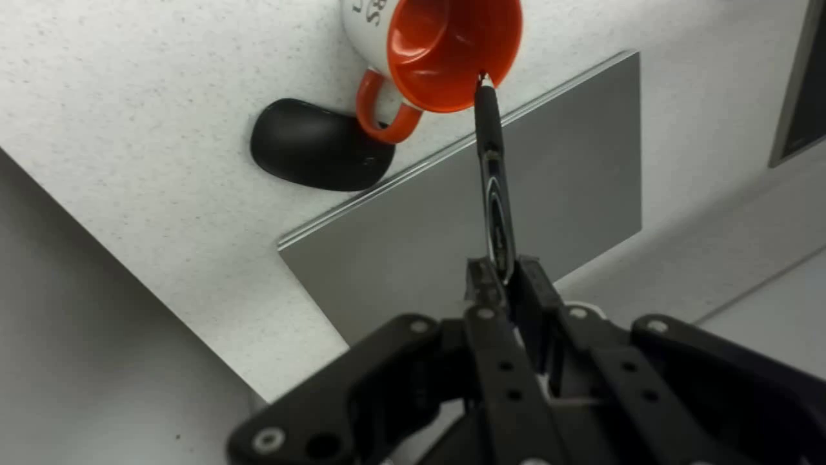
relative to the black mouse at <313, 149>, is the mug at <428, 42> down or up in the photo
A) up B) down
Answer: A
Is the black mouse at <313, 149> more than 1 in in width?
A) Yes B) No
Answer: A
